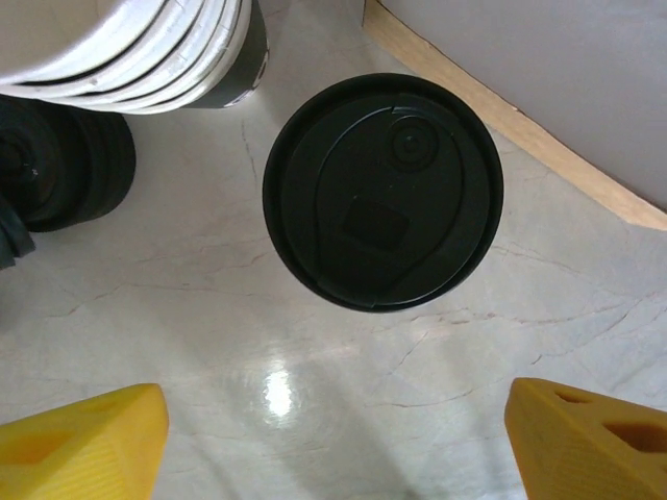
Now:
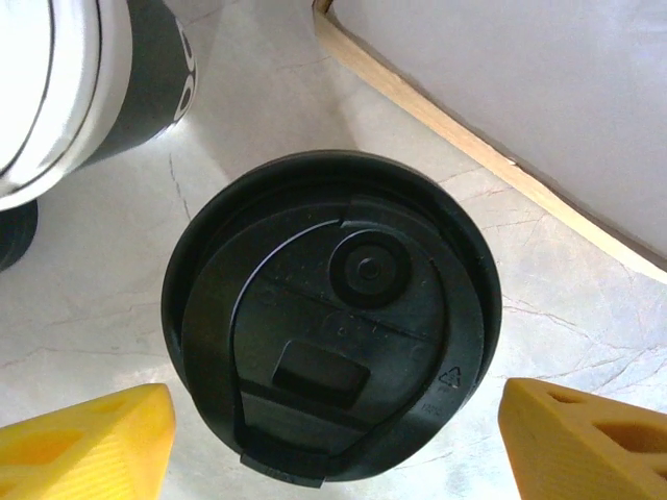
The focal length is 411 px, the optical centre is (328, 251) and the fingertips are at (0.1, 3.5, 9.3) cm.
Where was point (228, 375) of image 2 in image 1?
[312, 223]
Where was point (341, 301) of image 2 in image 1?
[391, 167]
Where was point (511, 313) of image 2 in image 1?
[522, 259]
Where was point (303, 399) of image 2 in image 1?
[360, 242]
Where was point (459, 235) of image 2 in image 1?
[472, 129]
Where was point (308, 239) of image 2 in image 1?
[370, 121]
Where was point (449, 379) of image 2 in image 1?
[464, 230]
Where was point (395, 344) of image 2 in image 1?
[428, 198]
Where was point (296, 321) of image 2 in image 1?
[360, 181]
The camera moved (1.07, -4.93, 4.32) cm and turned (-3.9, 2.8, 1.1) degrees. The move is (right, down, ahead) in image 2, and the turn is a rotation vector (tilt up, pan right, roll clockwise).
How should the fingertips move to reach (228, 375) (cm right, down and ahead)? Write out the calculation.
In image 1: (312, 223)
Lens distortion: small
Corrected for the turn = (312, 223) rotated by (3.9, -2.8, -1.1) degrees = (291, 195)
Parallax in y = 195 - 375 = -180 px
Pixels from centre = 195 - 251 = -56 px
Depth = (focal length * move down - pixels from centre * move ahead) / parallax = (411 * (-4.93) - (-56) * 4.32) / (-180) = (-2026.23 - (-241.92)) / (-180) = -1784.31 / (-180) = 9.9 cm
Right of the camera = (x - centre x) * depth / focal length = (228 - 328) * 9.9 / 411 = -2.4 cm
Down from the camera = (y - centre y) * depth / focal length = (375 - 251) * 9.9 / 411 = 3.0 cm
From the fingertips = (right, down, depth) - fingertips = (-2.4, 3.0, 9.9) - (0.1, 3.5, 9.3) = (-2.5, -0.5, 0.6) cm
Is that point where the fingertips would close? maybe
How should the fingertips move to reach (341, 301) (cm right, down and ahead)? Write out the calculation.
In image 1: (391, 167)
Lens distortion: small
Corrected for the turn = (391, 167) rotated by (3.9, -2.8, -1.1) degrees = (370, 137)
Parallax in y = 137 - 301 = -164 px
Pixels from centre = 137 - 251 = -114 px
Depth = (focal length * move down - pixels from centre * move ahead) / parallax = (411 * (-4.93) - (-114) * 4.32) / (-164) = (-2026.23 - (-492.48)) / (-164) = -1533.75 / (-164) = 9.4 cm
Right of the camera = (x - centre x) * depth / focal length = (341 - 328) * 9.4 / 411 = 0.3 cm
Down from the camera = (y - centre y) * depth / focal length = (301 - 251) * 9.4 / 411 = 1.1 cm
From the fingertips = (right, down, depth) - fingertips = (0.3, 1.1, 9.4) - (0.1, 3.5, 9.3) = (0.2, -2.4, 0.1) cm
Is that point where the fingertips would close? no
